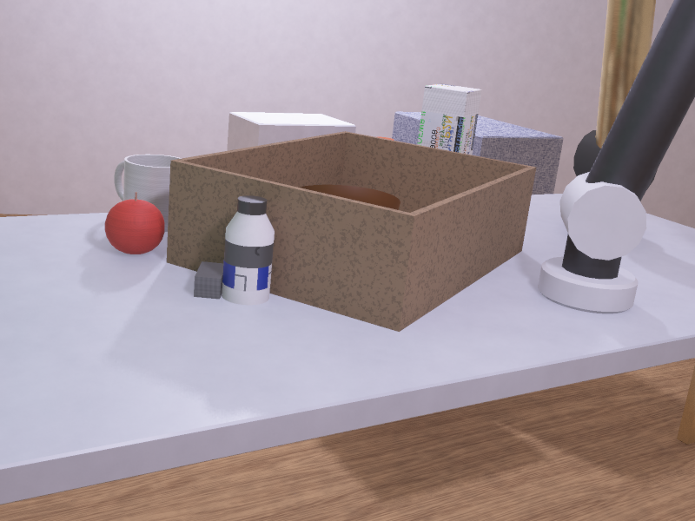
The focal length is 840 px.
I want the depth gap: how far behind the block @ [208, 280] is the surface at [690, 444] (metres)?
1.73 m
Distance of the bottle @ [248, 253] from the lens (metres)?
0.85 m
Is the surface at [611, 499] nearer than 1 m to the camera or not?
no
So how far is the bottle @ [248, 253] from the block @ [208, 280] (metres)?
0.05 m
